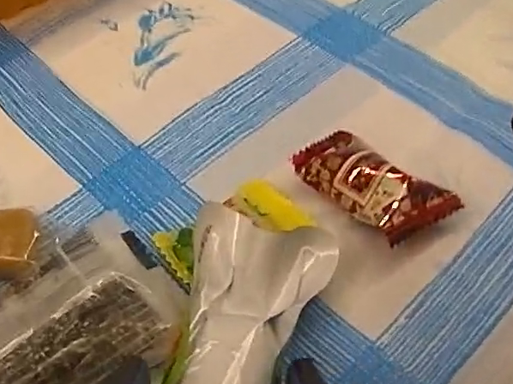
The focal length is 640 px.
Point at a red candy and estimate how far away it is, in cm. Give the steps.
Position in the image: (340, 167)
Endpoints: (356, 219), (388, 163)
Span in the image = √((388 − 356)² + (219 − 163)²) = 64 px
True span ≈ 2.2 cm
Distance = focal length × true span / span in the image = 640 × 2.2 / 64 = 22.0 cm
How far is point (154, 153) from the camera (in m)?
0.24
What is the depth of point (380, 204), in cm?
19.9
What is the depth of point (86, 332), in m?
0.17
